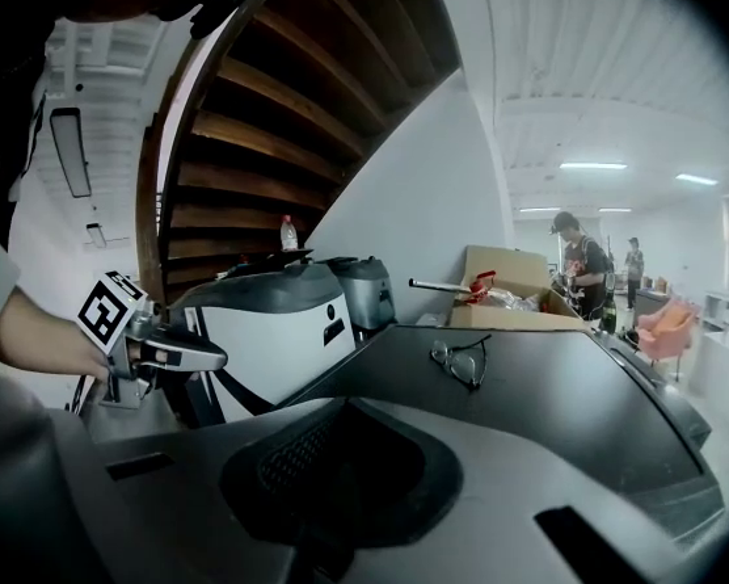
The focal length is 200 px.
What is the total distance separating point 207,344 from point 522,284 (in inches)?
59.22

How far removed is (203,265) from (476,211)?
214.4 cm

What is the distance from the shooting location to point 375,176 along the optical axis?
1477 mm

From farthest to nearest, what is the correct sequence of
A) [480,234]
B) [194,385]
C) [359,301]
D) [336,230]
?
[336,230], [480,234], [359,301], [194,385]

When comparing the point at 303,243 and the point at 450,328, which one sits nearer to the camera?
the point at 450,328

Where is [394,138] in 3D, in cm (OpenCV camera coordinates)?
(24.8, -121.4, 133.4)

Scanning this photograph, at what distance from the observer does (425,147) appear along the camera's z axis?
1.28m

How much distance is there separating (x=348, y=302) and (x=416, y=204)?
93.1 centimetres

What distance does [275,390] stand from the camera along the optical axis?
1.492 feet

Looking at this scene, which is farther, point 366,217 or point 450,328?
point 366,217

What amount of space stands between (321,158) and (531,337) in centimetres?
160.2

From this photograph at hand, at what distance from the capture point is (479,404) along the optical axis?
9.63 inches

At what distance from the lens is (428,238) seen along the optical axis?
1.45 metres

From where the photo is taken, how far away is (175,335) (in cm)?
19.9

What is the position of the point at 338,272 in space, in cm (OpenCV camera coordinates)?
(-14.9, -11.5, 113.6)

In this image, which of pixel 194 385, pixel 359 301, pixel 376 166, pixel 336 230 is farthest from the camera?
pixel 336 230

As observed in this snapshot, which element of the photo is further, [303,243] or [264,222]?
[303,243]

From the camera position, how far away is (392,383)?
13.08 inches

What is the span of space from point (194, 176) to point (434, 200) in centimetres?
154.2

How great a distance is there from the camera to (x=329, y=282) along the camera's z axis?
684mm

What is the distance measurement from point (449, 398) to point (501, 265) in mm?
1250

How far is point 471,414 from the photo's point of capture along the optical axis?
0.23 meters

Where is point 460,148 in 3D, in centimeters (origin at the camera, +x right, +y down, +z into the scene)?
(71.5, -104.2, 119.4)
